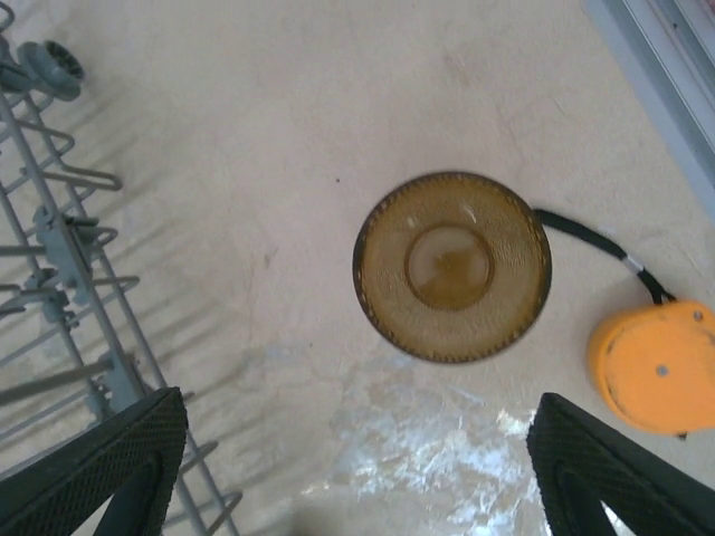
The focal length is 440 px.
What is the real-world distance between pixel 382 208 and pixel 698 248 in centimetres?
16.9

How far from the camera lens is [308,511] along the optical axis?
260 millimetres

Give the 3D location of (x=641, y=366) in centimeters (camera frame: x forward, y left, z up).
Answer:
(20.5, -13.5, -4.8)

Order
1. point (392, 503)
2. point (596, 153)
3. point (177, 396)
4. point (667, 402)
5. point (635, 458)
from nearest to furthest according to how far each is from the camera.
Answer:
point (635, 458) → point (177, 396) → point (667, 402) → point (596, 153) → point (392, 503)

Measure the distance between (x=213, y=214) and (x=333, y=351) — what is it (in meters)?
0.111

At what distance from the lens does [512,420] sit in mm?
236

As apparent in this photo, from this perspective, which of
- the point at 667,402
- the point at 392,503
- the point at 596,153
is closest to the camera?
the point at 667,402

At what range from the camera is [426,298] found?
0.547ft

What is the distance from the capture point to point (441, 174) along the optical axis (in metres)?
0.166

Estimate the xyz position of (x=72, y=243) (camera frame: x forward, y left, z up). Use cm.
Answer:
(19.8, 12.8, 1.0)

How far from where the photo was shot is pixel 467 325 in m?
0.164

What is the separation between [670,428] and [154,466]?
0.734 feet

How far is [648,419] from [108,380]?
248 millimetres

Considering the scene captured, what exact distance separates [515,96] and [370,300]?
0.480 feet

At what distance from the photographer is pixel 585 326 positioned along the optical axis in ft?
0.749

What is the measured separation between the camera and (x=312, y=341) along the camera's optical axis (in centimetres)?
25.9

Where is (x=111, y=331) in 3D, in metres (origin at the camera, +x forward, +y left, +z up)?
(0.195, 0.109, -0.029)

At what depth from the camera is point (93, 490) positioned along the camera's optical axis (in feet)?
0.223

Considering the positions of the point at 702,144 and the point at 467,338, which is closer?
the point at 467,338

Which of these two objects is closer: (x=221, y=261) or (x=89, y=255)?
(x=89, y=255)

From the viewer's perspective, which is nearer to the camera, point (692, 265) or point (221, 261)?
point (692, 265)

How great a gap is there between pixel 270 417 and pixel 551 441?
0.204 meters

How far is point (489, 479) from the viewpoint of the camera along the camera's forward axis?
23.9 centimetres
